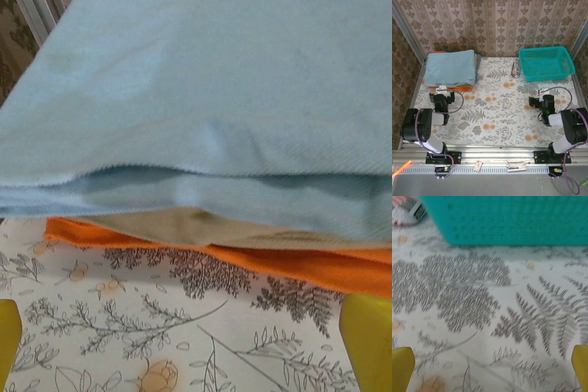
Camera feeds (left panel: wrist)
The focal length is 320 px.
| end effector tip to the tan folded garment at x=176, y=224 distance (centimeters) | 7.9 |
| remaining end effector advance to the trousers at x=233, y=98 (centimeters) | 9.9 |
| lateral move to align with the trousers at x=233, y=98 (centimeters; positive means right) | 3.0 |
